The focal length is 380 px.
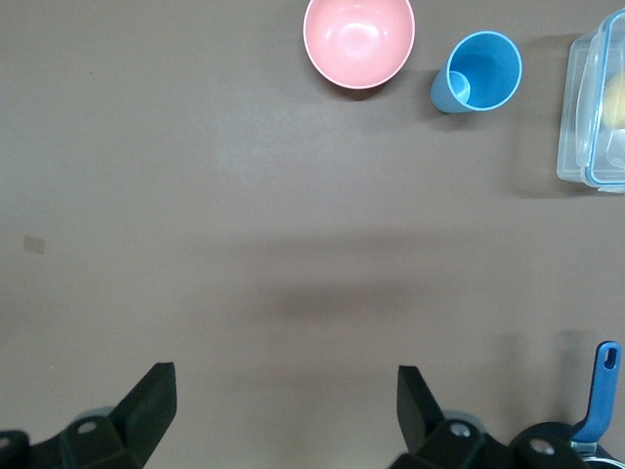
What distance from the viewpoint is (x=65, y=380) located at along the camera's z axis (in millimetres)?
584

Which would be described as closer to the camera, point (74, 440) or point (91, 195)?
point (74, 440)

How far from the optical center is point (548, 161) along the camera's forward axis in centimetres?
53.2

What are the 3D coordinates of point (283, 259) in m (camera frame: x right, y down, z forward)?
(-0.046, 0.034, 0.553)

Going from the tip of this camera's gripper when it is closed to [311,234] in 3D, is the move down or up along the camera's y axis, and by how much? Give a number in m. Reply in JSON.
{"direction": "up", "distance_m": 0.061}

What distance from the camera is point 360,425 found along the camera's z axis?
0.60 metres

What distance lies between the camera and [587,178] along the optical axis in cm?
46.6

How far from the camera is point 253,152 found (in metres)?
0.53

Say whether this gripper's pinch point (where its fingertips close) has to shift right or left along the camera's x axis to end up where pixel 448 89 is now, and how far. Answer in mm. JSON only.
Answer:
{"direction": "right", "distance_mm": 161}

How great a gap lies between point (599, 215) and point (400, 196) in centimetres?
29.3

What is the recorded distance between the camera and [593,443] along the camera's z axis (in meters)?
0.53

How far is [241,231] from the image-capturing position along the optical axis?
546mm

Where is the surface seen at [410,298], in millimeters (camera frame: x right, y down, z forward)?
(143, 93, 565)

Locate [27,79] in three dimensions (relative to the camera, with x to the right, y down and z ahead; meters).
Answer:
(-0.391, -0.213, 0.511)

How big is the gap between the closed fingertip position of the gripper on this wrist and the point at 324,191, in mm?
394

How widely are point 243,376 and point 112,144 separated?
0.39m

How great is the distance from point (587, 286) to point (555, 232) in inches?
4.00

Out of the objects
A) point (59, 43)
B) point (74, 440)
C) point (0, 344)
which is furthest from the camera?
point (0, 344)

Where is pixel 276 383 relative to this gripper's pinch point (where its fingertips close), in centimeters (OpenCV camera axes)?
(-4.8, 17.0, 42.2)

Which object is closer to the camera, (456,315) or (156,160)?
(156,160)

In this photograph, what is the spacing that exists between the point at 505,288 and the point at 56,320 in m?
0.68

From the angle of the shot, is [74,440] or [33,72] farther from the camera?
[33,72]

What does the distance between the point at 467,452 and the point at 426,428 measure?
0.063ft

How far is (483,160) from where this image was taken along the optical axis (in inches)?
20.93

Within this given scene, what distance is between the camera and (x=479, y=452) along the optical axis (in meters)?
0.10

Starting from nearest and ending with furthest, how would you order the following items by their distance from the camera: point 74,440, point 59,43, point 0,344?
point 74,440 → point 59,43 → point 0,344

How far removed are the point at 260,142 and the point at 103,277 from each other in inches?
12.09
